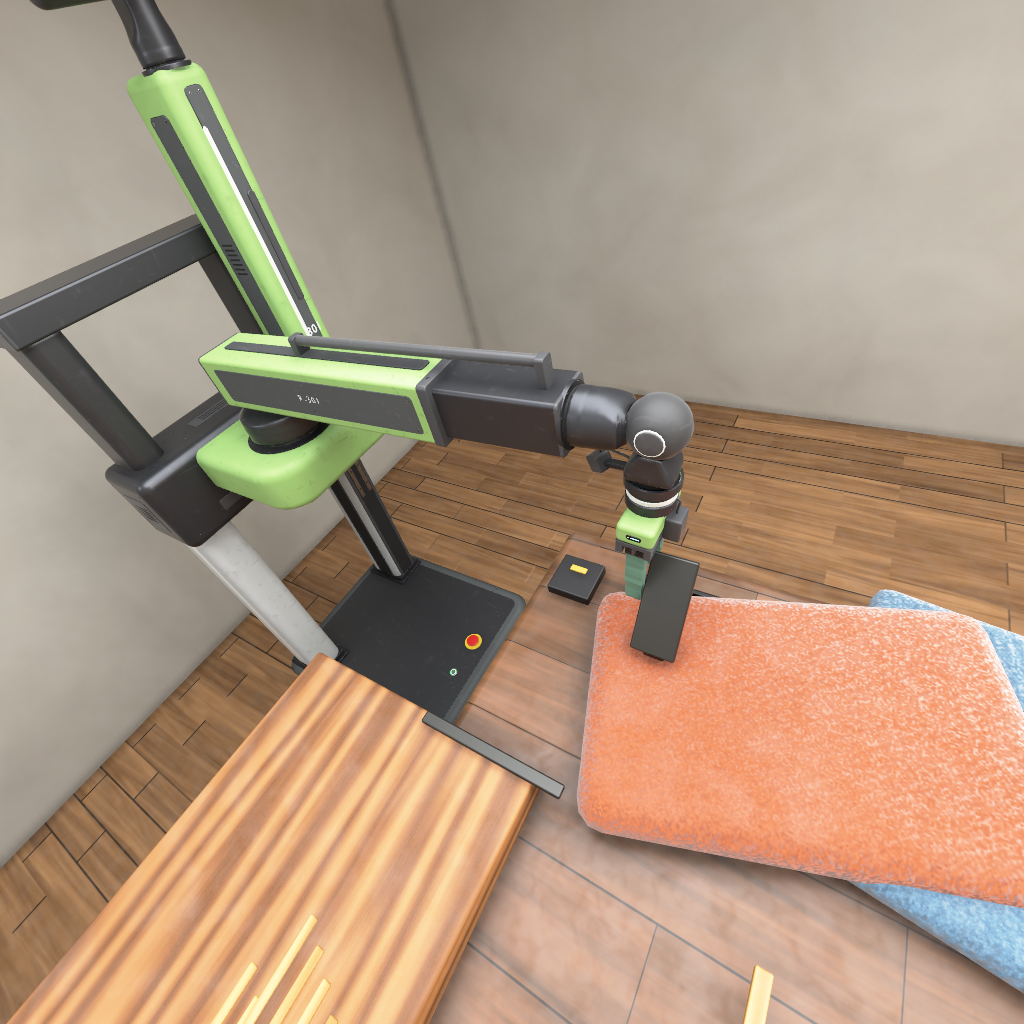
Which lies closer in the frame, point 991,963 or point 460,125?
point 991,963

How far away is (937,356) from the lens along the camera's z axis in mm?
1783

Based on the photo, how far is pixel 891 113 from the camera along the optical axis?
143.6 cm

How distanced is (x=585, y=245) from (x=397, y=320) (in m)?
0.872

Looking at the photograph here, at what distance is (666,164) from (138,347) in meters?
1.808

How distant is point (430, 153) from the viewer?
2197 millimetres

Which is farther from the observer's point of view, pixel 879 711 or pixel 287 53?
pixel 287 53

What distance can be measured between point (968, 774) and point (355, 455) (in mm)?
962

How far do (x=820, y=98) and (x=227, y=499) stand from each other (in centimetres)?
193.4

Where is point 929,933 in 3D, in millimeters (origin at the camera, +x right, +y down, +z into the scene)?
(427, 431, 523)

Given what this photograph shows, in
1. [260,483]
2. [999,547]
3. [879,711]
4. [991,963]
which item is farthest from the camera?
[999,547]

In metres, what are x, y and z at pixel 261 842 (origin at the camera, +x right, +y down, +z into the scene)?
(-0.323, 0.426, 0.659)

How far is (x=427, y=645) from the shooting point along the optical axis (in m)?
1.423

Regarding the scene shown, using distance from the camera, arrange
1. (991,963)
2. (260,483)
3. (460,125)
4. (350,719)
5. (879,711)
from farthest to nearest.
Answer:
1. (460,125)
2. (260,483)
3. (350,719)
4. (879,711)
5. (991,963)

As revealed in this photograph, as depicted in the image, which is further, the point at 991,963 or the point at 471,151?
the point at 471,151

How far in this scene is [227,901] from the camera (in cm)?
61.9

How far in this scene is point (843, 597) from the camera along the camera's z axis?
1.575m

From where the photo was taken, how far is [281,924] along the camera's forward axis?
592 millimetres

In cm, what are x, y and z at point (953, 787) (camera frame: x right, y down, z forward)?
(47.1, 29.4, 54.6)

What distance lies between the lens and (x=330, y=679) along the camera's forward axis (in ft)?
2.654

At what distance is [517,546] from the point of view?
1.978m

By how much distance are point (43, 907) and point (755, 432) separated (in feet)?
9.245

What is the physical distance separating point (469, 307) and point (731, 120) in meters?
1.407
